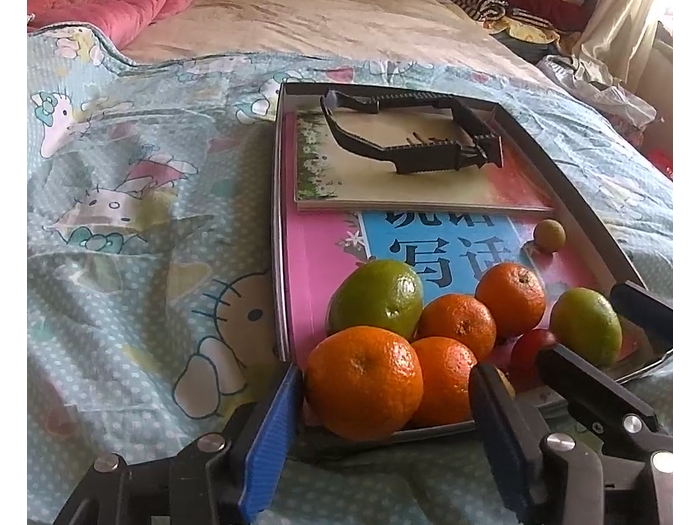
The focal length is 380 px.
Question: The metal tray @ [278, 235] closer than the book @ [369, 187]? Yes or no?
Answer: yes

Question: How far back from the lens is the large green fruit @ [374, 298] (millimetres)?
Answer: approx. 153mm

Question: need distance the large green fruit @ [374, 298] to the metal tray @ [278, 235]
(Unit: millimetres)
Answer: approx. 64mm

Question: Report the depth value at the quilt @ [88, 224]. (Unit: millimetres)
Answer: approx. 208mm

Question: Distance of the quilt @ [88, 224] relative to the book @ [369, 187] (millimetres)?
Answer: approx. 198mm

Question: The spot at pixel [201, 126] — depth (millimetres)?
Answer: approx. 297mm

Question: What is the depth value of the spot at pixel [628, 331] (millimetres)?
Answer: approx. 199mm

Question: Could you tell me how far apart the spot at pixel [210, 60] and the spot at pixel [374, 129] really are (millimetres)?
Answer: approx. 268mm

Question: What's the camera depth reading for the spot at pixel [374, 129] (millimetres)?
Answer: approx. 313mm

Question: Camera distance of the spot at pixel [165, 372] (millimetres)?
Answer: approx. 161mm

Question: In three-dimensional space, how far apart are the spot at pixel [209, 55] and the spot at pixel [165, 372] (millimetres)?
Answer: approx. 445mm

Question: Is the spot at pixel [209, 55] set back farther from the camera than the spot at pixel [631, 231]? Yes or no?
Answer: yes

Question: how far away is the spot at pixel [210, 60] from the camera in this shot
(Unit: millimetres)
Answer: approx. 410mm

